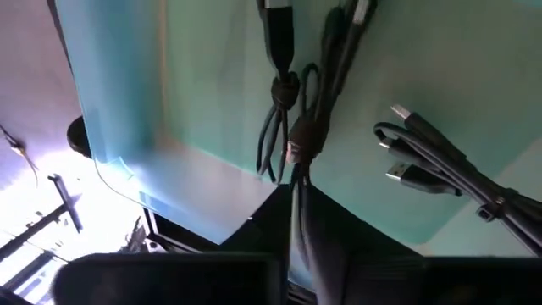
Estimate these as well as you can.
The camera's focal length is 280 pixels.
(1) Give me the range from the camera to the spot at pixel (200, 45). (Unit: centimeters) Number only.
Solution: 18.5
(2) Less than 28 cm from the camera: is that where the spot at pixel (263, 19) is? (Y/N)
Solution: Y.
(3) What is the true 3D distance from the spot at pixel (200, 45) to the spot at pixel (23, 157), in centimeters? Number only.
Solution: 295.2
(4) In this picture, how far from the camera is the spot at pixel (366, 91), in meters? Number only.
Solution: 0.163
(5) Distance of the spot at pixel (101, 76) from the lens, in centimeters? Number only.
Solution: 16.8
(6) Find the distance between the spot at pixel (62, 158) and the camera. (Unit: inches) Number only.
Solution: 81.9
